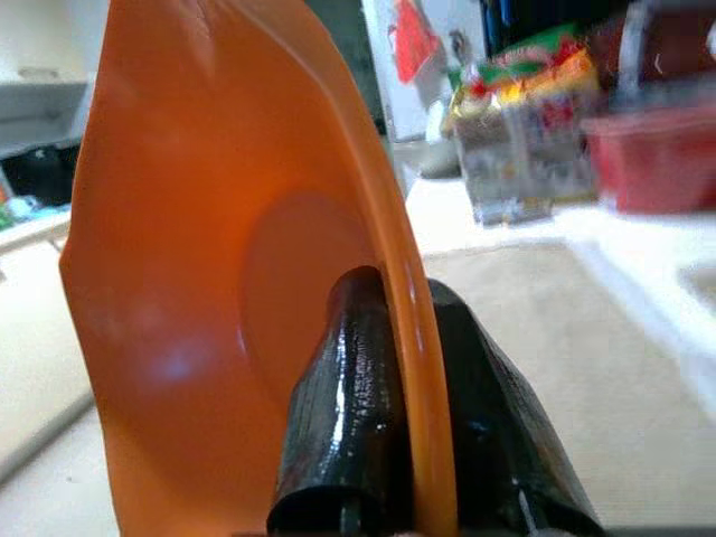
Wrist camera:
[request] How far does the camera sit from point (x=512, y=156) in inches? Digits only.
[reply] 19.2
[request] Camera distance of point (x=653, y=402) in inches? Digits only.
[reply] 8.0
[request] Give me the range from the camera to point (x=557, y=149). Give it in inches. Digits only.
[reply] 18.3
